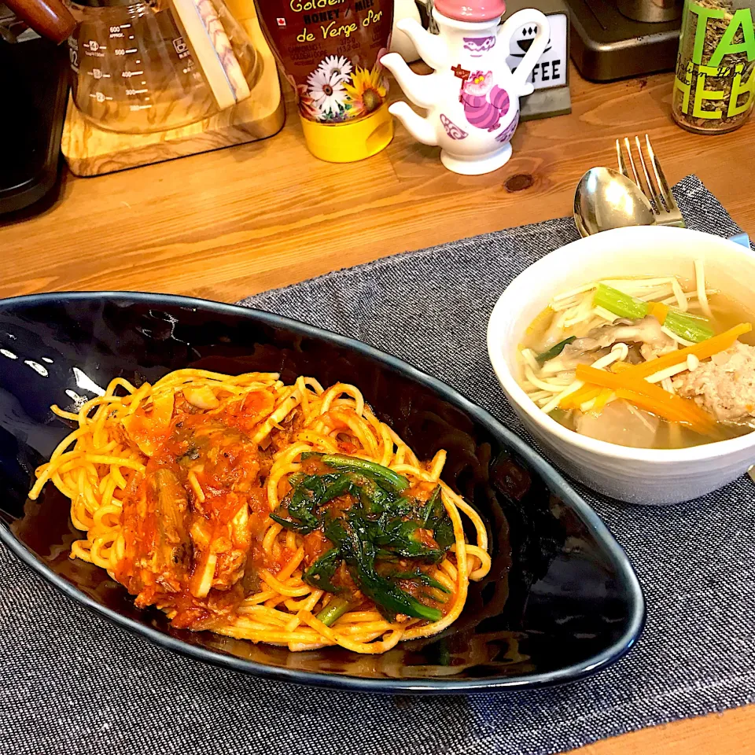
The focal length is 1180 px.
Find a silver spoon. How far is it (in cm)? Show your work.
Pixel: (609, 203)
Edge pixels: (574, 197), (652, 209)
Size in the image = √((652 - 574)² + (209 - 197)²) = 79 px
Actual size ≈ 4.4 cm
Depth = focal length × actual size / size in the image = 1180 × 4.4 / 79 = 65.7 cm
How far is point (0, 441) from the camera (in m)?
0.56
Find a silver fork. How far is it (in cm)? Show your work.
Pixel: (650, 187)
Edge pixels: (624, 137), (679, 227)
Size in the image = √((679 - 624)² + (227 - 137)²) = 105 px
Actual size ≈ 5.9 cm
Depth = focal length × actual size / size in the image = 1180 × 5.9 / 105 = 66.3 cm
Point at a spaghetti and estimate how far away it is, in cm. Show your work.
Pixel: (265, 510)
Edge pixels: (54, 451), (485, 573)
Size in the image = √((485 - 54)² + (573 - 451)²) = 448 px
Actual size ≈ 20.2 cm
Depth = focal length × actual size / size in the image = 1180 × 20.2 / 448 = 53.2 cm
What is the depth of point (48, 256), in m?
0.75
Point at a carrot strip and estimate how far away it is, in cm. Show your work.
Pixel: (652, 392)
Edge pixels: (578, 365), (713, 423)
Size in the image = √((713 - 578)² + (423 - 365)²) = 147 px
Actual size ≈ 6.6 cm
Depth = focal length × actual size / size in the image = 1180 × 6.6 / 147 = 53.0 cm
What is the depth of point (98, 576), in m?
0.53
